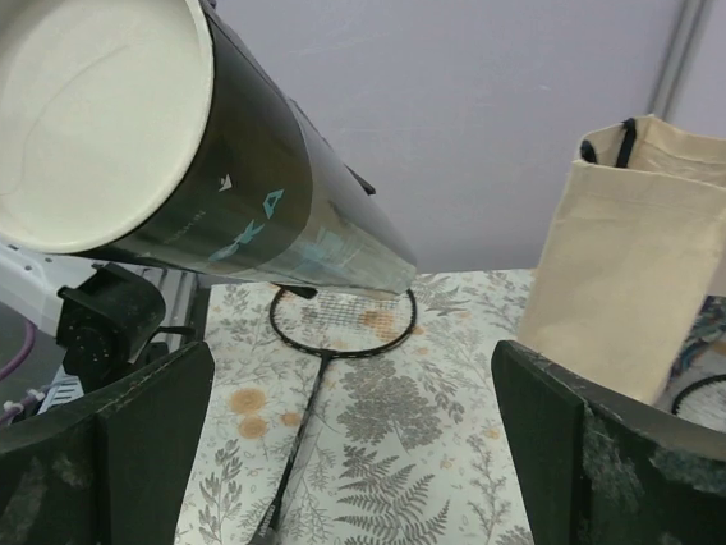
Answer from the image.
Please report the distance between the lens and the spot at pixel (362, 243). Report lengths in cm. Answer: 24.2
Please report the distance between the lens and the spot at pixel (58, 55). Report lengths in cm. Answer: 10.7
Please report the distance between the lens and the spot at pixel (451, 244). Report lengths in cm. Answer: 83.7
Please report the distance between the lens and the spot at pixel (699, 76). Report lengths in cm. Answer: 71.7
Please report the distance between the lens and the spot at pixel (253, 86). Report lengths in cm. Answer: 11.6
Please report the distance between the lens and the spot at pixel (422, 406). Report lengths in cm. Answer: 53.2
